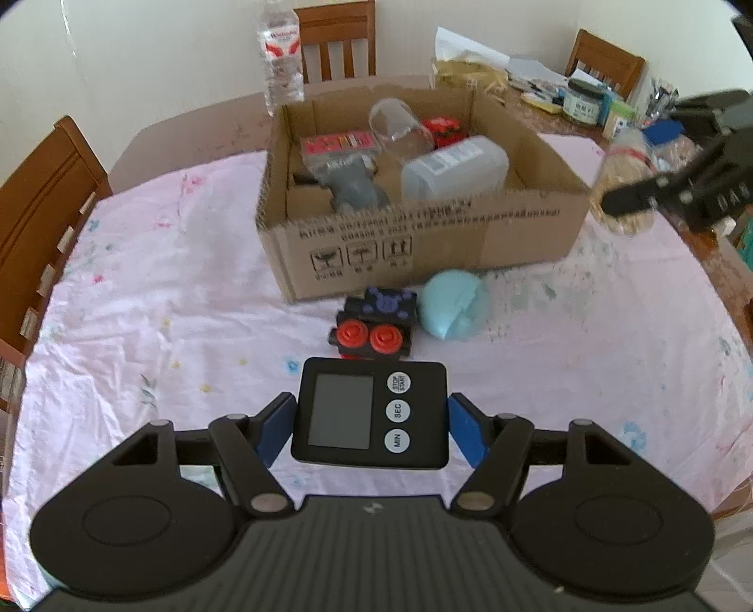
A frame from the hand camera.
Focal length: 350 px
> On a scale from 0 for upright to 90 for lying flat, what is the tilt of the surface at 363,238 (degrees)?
0 deg.
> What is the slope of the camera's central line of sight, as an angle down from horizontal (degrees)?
54 deg.
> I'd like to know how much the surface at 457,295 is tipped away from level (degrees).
3 deg.
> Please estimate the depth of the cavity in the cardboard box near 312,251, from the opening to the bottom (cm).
6.5cm.
